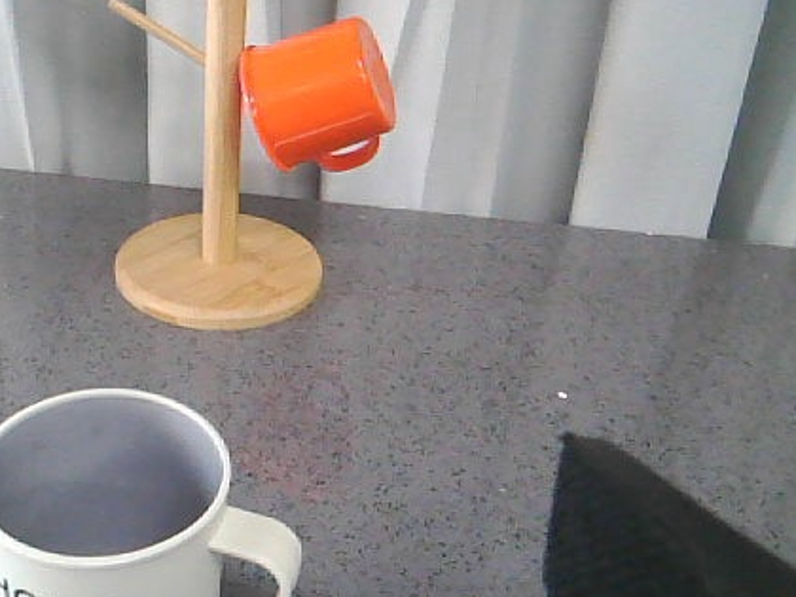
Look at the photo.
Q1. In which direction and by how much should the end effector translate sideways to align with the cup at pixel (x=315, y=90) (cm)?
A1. It comes to 2.1 cm to the right.

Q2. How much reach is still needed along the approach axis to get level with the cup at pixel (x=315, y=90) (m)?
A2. Around 0.411 m to go.

